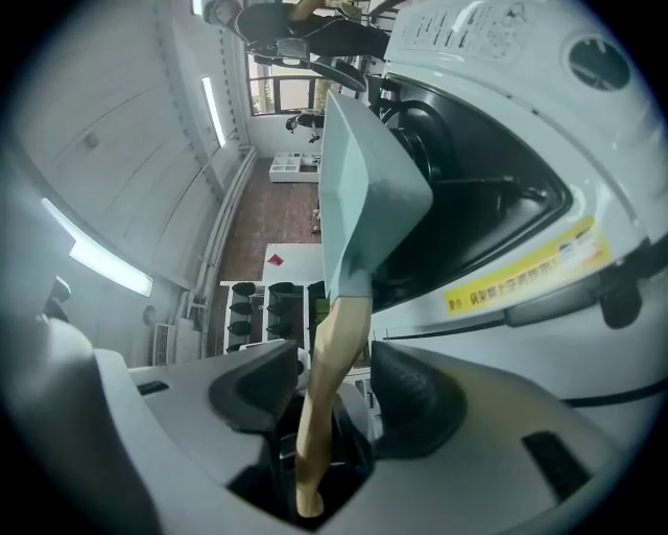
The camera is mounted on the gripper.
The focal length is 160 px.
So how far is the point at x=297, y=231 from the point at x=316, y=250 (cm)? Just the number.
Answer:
102
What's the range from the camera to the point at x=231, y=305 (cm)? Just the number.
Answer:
145
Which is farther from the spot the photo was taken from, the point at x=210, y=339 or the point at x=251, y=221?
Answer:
point at x=251, y=221
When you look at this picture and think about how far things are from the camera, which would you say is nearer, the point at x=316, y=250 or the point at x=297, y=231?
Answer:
point at x=316, y=250
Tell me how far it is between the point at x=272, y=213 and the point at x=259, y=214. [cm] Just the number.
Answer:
27
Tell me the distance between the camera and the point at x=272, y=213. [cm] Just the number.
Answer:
285
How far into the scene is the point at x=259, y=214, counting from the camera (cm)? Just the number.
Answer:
280
